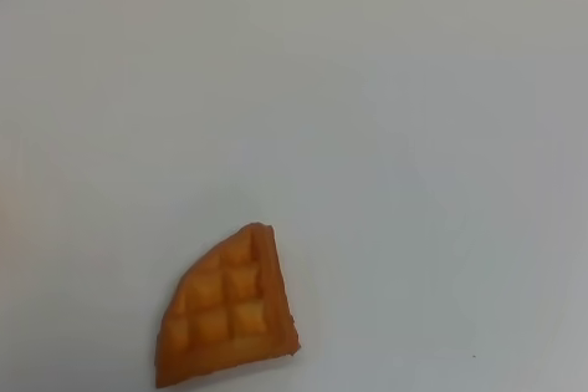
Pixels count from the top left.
What's the grasp width for the waffle, in meters?
0.072
How far back from the lens is the waffle, in meters?
0.446
